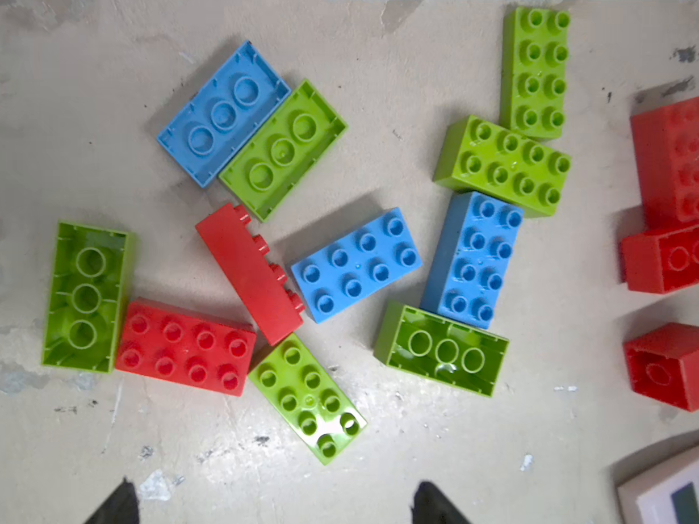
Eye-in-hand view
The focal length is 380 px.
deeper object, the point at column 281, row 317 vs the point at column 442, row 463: the point at column 442, row 463
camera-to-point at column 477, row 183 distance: 221 millimeters
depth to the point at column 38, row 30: 164 millimeters
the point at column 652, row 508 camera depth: 269 millimeters
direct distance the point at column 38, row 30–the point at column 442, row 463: 311 millimeters
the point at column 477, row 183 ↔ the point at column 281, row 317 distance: 124 millimeters
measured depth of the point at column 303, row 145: 200 millimeters
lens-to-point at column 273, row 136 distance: 196 millimeters
